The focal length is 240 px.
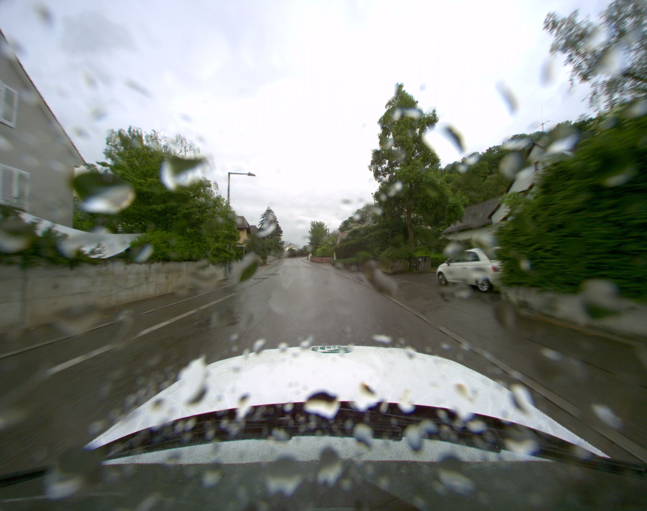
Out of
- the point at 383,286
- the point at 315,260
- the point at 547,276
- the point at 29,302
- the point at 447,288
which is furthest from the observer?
the point at 315,260

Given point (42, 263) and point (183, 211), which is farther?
point (183, 211)

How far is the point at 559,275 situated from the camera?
4.86 m

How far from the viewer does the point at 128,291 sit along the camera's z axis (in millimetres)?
8386

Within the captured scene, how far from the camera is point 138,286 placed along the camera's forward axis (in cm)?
887

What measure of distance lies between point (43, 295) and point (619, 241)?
11657 millimetres

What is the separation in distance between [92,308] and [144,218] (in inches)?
203

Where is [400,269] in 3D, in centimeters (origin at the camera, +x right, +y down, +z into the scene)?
(526, 109, 1760)

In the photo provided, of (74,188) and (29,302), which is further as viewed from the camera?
(74,188)

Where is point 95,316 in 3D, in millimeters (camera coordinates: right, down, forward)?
(-6493, 1715, 6757)

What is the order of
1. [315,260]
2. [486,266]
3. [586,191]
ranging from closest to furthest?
1. [586,191]
2. [486,266]
3. [315,260]

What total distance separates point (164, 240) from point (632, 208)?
1345cm

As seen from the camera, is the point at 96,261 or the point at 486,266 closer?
the point at 96,261

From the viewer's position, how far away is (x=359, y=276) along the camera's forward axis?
16897 mm

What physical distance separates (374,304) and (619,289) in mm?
4739

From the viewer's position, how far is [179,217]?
36.3 feet

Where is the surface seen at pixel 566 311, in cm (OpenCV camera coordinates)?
(472, 111, 480)

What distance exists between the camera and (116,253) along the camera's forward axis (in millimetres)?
9265

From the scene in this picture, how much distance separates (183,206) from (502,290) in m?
12.6

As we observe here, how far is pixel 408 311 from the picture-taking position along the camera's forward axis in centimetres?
622

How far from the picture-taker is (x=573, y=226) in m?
4.37

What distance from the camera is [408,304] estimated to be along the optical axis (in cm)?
686

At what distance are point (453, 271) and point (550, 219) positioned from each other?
489 centimetres
